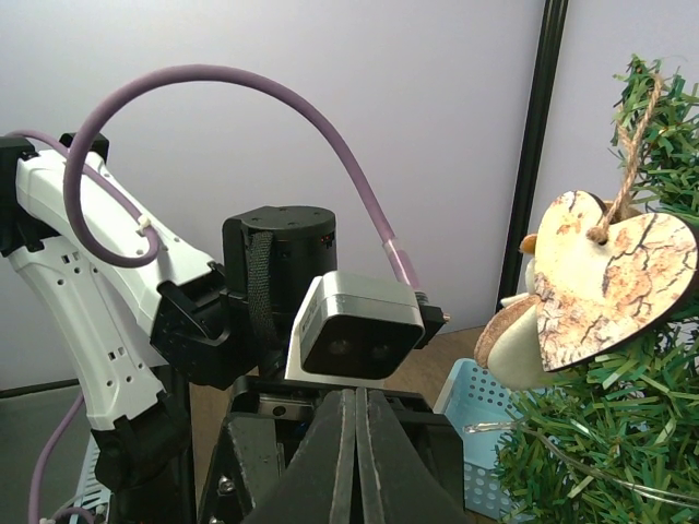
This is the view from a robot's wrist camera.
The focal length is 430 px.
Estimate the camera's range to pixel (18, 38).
0.549 m
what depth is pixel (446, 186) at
0.863 m
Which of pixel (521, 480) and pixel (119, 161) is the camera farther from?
Pixel (119, 161)
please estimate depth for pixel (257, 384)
0.195 m
